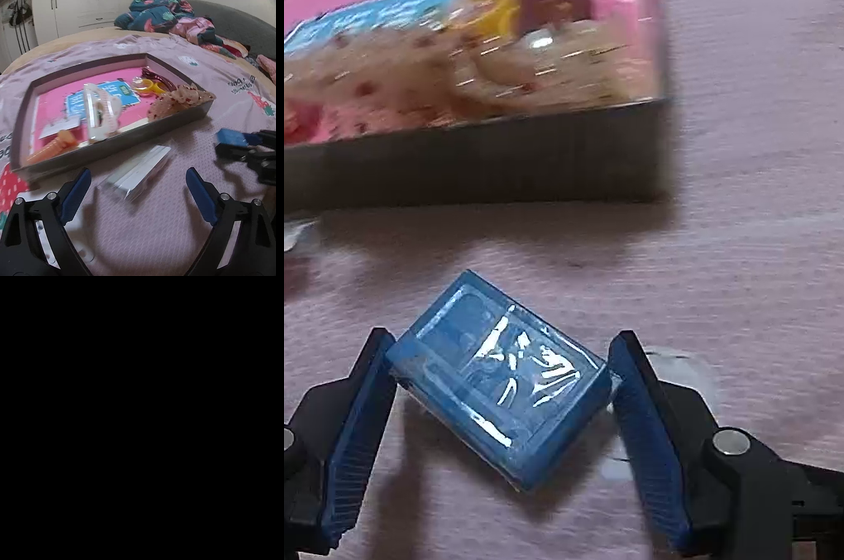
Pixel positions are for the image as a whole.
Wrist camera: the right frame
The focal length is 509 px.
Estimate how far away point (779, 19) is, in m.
0.181
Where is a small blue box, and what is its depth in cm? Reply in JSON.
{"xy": [498, 389], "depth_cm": 9.9}
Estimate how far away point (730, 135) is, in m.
0.158
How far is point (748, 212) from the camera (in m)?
0.139
